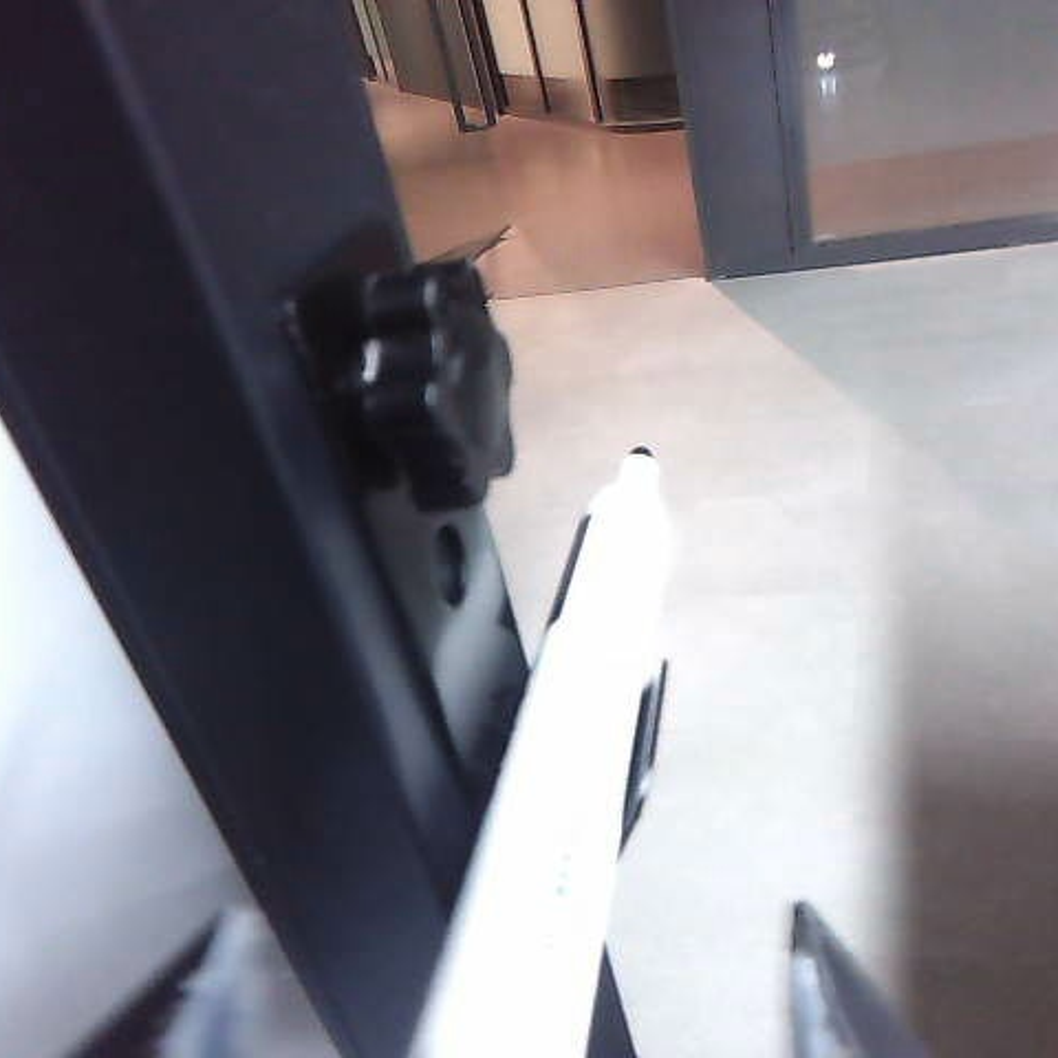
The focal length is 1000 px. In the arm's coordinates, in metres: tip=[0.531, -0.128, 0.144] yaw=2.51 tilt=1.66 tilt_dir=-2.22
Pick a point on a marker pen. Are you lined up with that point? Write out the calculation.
Marker pen: pixel (565, 772)
Spot straight below the gripper: (524, 916)
Offset right in the picture ~ 0.004 m
Offset up in the picture ~ 0.013 m
Picture right, in the arm's axes = (cos(yaw), sin(yaw)) = (cos(2.51), sin(2.51)) = (-0.807, 0.590)
Picture up, in the arm's axes = (-sin(yaw), cos(yaw)) = (-0.590, -0.807)
Move = offset right * picture right + offset up * picture up = 0.004 * (-0.807, 0.590) + 0.013 * (-0.590, -0.807) = (-0.011, -0.008) m
Goal = tip + move = (0.531, -0.128) + (-0.011, -0.008) = (0.520, -0.136) m
Distance to move = sqrt((-0.011)**2 + (-0.008)**2) = 0.014 m
Lined up (within 0.02 m)? 0.014 < 0.02, so yes
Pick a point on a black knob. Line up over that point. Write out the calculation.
Black knob: pixel (433, 375)
Spot straight below the gripper: (524, 916)
Offset right in the picture ~ 0.001 m
Offset up in the picture ~ 0.013 m
Picture right, in the arm's axes = (cos(yaw), sin(yaw)) = (cos(2.51), sin(2.51)) = (-0.807, 0.590)
Picture up, in the arm's axes = (-sin(yaw), cos(yaw)) = (-0.590, -0.807)
Move = offset right * picture right + offset up * picture up = 0.001 * (-0.807, 0.590) + 0.013 * (-0.590, -0.807) = (-0.008, -0.010) m
Goal = tip + move = (0.531, -0.128) + (-0.008, -0.010) = (0.523, -0.138) m
Distance to move = sqrt((-0.008)**2 + (-0.010)**2) = 0.013 m
Lined up already (within 0.02 m)? 0.013 < 0.02, so yes
